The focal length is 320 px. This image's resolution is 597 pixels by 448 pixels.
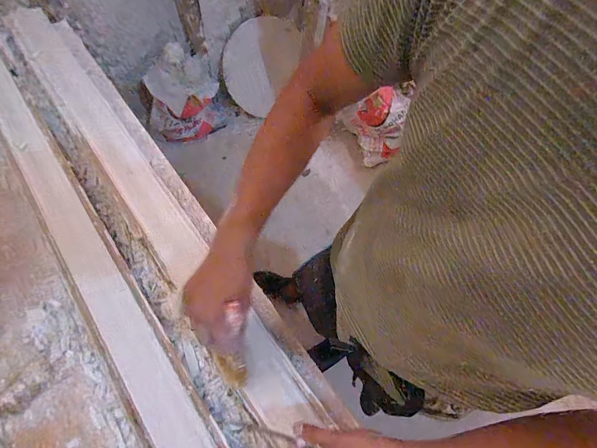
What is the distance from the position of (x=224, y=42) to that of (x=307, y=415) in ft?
5.484

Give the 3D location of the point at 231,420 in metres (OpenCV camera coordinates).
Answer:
(-0.107, 0.312, 0.505)

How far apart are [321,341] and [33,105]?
0.853 meters

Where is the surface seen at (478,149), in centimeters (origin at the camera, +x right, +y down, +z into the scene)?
(16.9, -7.0, 30.3)

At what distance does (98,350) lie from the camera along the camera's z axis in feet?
1.768

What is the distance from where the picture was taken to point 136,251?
24.01 inches

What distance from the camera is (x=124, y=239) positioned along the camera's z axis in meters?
0.617

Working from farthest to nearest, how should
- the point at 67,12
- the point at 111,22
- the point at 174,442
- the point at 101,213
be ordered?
1. the point at 111,22
2. the point at 67,12
3. the point at 101,213
4. the point at 174,442

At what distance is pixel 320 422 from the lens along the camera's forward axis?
1.573ft

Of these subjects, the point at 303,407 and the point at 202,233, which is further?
the point at 202,233

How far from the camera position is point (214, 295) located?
0.423 meters

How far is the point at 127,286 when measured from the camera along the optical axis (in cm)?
55.6

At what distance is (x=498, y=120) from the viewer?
0.952 feet

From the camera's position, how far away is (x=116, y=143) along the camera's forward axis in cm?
75.7

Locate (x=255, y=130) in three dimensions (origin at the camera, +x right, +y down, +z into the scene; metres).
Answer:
(-0.260, -0.560, 1.893)

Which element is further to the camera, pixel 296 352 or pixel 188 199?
pixel 188 199

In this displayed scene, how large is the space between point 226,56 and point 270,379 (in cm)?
161.4

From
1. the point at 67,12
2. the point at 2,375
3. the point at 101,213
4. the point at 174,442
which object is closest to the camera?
the point at 174,442

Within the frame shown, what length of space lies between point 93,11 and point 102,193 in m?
1.080

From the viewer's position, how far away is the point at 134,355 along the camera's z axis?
51.4cm

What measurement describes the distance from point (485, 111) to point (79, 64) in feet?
3.486

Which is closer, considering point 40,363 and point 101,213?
point 40,363

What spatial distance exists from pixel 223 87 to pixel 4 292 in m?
1.415
